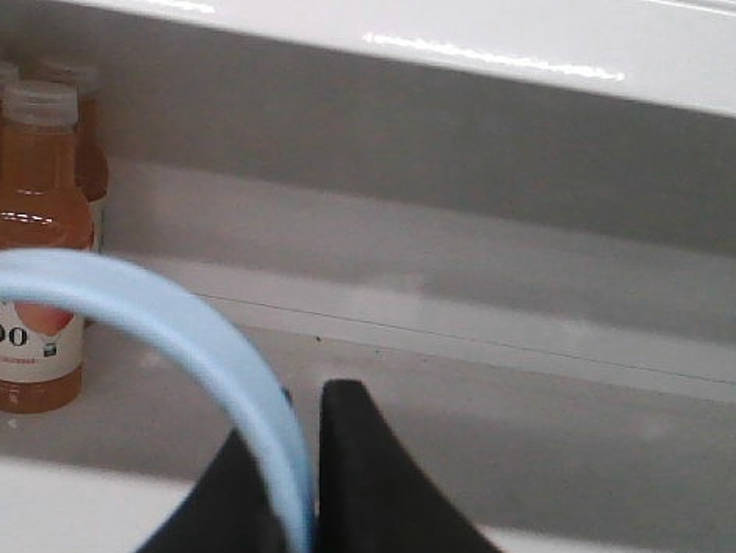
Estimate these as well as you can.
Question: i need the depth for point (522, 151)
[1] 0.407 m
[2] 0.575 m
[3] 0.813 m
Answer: [2]

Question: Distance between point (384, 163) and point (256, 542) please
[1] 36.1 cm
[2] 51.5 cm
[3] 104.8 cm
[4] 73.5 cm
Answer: [2]

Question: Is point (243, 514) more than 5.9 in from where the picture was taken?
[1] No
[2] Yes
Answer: [1]

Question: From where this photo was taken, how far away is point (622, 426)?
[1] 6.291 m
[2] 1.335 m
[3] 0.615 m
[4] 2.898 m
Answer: [3]

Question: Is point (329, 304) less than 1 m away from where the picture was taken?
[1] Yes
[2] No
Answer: [1]

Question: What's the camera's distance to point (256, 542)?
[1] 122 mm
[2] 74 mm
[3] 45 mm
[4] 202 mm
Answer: [2]

